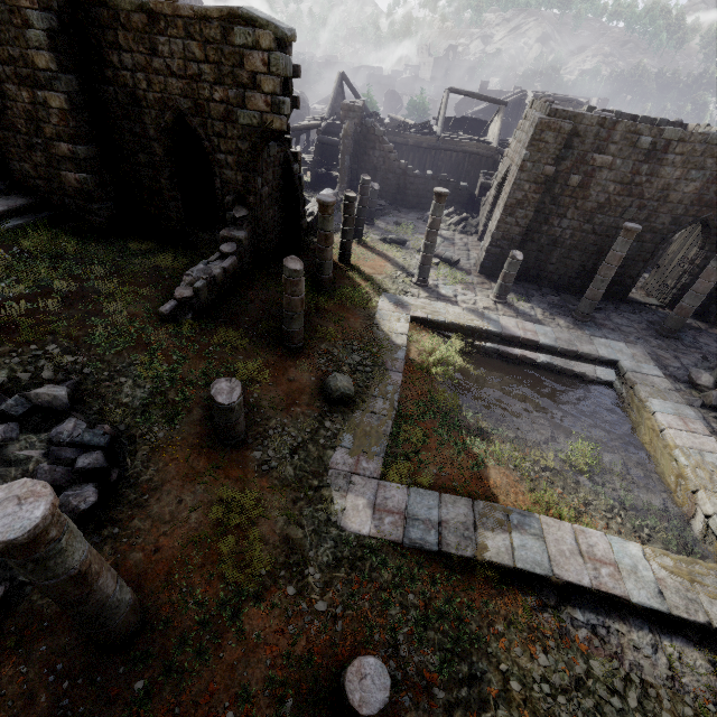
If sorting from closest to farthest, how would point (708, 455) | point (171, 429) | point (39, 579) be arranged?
1. point (39, 579)
2. point (171, 429)
3. point (708, 455)

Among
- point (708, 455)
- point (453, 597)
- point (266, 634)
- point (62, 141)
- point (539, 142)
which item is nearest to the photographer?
point (266, 634)

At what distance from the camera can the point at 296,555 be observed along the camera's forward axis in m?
6.39

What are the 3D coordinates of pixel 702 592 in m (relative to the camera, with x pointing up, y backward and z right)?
(-4.32, -6.64, 6.38)

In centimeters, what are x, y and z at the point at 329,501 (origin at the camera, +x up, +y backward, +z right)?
(-291, -731, -58)

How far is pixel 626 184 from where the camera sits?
14531mm

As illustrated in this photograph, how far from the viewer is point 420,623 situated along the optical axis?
582 centimetres

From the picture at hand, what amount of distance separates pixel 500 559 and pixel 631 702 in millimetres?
2467

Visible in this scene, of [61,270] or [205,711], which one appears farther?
[61,270]

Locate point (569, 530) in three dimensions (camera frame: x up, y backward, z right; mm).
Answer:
(-3485, -7266, 4280)

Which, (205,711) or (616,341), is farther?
(616,341)

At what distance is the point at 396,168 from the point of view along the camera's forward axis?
24.5 m

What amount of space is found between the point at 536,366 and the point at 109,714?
42.9ft

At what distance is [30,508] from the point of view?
3.10 m

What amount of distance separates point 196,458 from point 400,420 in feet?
16.3

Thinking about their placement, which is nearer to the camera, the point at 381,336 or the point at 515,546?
the point at 515,546

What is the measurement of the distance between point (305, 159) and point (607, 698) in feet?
114

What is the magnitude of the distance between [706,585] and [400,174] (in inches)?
980

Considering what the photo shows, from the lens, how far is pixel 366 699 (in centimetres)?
423

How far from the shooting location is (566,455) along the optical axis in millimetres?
9508

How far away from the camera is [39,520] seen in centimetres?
305

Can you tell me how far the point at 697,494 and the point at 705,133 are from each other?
13263 millimetres

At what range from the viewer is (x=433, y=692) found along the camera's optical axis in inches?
204
